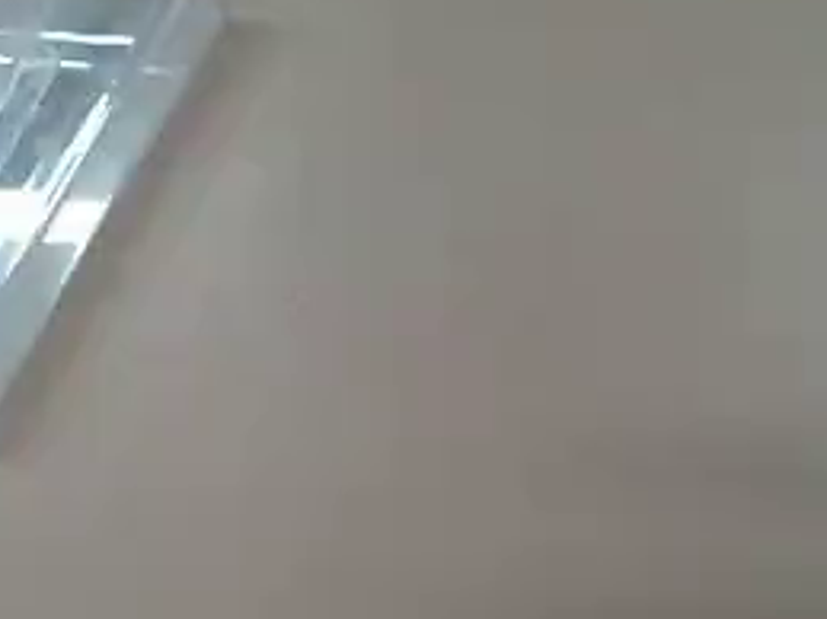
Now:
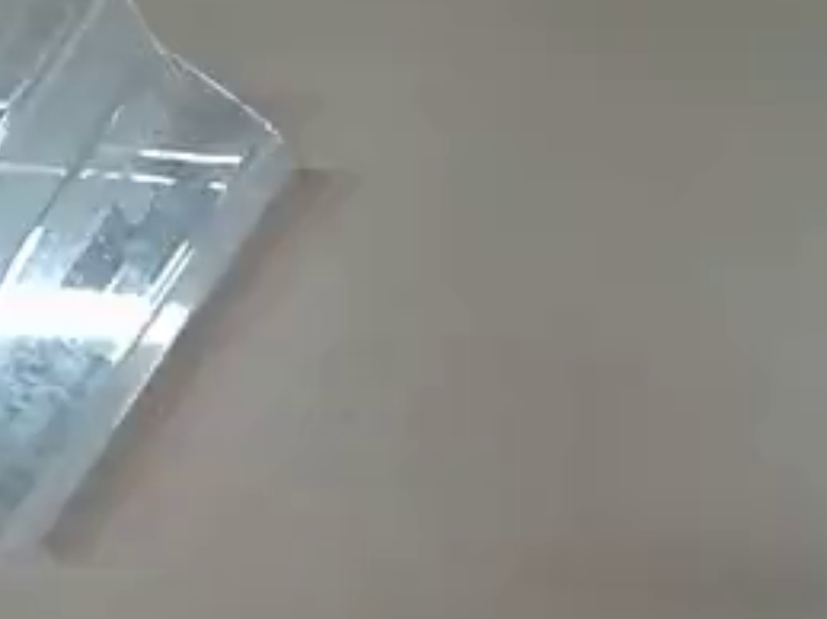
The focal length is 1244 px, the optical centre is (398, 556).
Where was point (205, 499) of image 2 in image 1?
[140, 392]
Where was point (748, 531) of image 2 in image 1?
[730, 405]
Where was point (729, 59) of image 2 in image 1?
out of view
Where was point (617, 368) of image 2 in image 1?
[583, 230]
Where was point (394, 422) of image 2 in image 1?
[340, 300]
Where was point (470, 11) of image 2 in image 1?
out of view
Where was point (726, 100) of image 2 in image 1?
out of view
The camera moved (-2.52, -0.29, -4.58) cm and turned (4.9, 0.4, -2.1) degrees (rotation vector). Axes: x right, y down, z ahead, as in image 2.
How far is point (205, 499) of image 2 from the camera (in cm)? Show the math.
In image 1: (140, 392)
Lens distortion: small
Corrected for the turn = (140, 392) rotated by (-4.9, -0.4, 2.1) degrees = (137, 490)
Parallax in x = 137 - 205 = -68 px
Pixels from centre = 137 - 398 = -261 px
Depth = (focal length * move right - pixels from centre * move ahead) / parallax = (1244 * (-2.52) - (-261) * (-4.58)) / (-68) = (-3134.88 - 1195.38) / (-68) = -4330.26 / (-68) = 63.7 cm
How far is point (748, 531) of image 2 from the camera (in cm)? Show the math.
In image 1: (730, 405)
Lens distortion: small
Corrected for the turn = (730, 405) rotated by (-4.9, -0.4, 2.1) degrees = (722, 524)
Parallax in x = 722 - 748 = -26 px
Pixels from centre = 722 - 398 = 324 px
Depth = (focal length * move right - pixels from centre * move ahead) / parallax = (1244 * (-2.52) - 324 * (-4.58)) / (-26) = (-3134.88 - (-1483.92)) / (-26) = -1650.96 / (-26) = 63.5 cm
